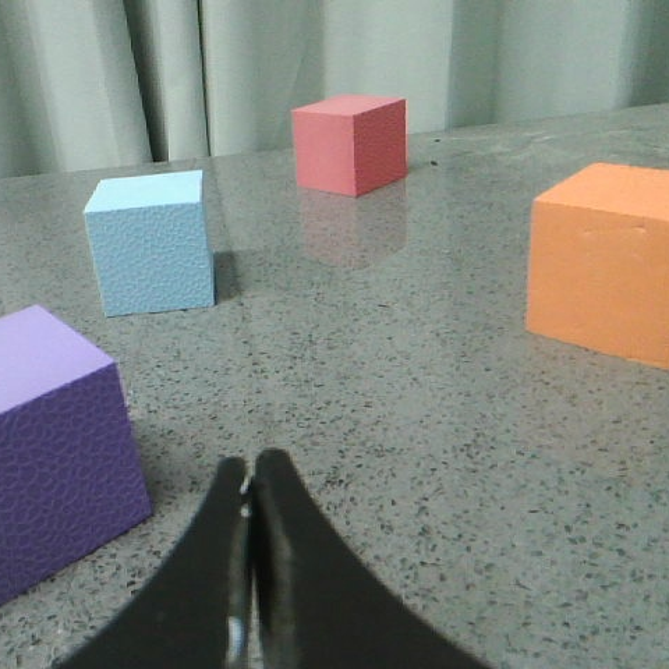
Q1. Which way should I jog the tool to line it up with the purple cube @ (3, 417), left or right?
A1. left

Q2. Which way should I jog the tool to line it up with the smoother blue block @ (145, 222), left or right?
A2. left

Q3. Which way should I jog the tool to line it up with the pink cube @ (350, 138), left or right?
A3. right

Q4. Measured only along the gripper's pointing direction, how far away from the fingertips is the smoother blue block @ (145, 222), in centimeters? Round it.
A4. 25cm

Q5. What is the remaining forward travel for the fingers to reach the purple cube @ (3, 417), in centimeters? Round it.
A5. 7cm

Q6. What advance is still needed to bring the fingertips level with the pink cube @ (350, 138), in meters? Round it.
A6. 0.41m

